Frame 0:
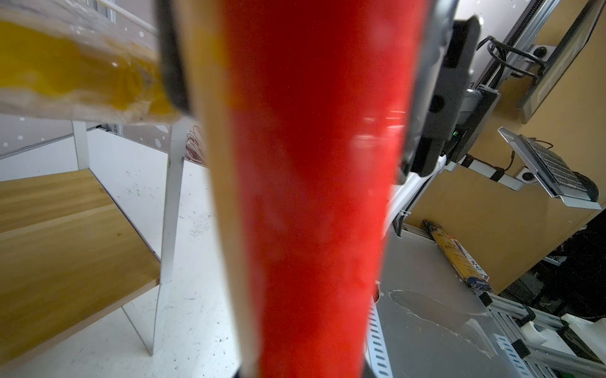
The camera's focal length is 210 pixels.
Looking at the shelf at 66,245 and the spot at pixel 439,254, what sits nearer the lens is the shelf at 66,245.
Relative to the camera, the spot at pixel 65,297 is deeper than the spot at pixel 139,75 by 9 centimetres.
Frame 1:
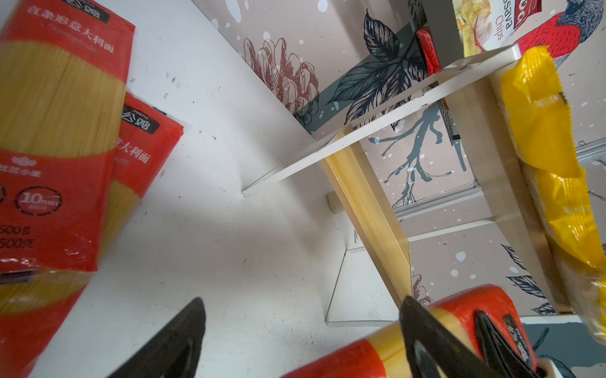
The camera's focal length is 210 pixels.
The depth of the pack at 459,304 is 19 centimetres.
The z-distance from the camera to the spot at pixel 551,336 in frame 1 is 55 centimetres.
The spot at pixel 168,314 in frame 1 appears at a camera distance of 22 centimetres.
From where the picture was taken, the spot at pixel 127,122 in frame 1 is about 23 centimetres away.
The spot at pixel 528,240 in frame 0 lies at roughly 91 centimetres from the camera.
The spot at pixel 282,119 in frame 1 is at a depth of 56 centimetres.
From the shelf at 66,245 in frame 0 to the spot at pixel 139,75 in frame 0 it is 23 centimetres.
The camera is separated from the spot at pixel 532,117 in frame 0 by 67 centimetres.
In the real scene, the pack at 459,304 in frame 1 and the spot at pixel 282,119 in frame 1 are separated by 49 centimetres, point to point.
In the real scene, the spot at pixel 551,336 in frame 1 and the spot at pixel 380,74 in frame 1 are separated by 78 centimetres, point to point.
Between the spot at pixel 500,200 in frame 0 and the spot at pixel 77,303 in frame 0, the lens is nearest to the spot at pixel 77,303 in frame 0.
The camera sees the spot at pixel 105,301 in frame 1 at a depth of 19 centimetres.
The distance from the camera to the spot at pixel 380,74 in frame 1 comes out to 57 centimetres.
